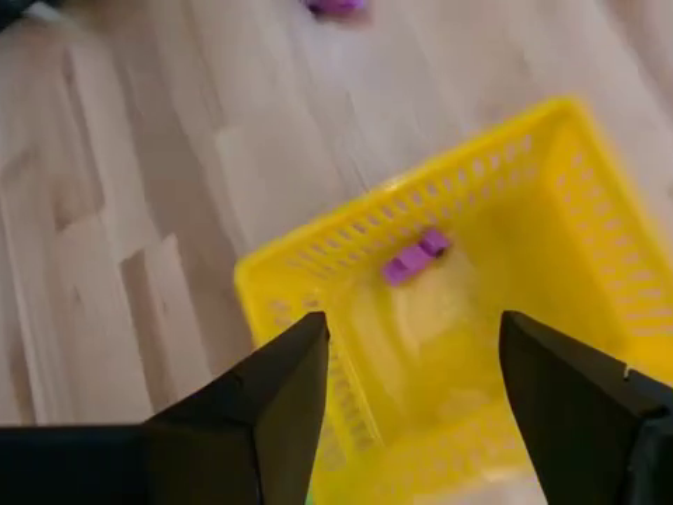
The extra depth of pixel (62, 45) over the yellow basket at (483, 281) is 13.4cm.
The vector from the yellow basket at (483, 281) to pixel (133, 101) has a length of 25.6cm.
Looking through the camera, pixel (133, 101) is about 31.4cm away.
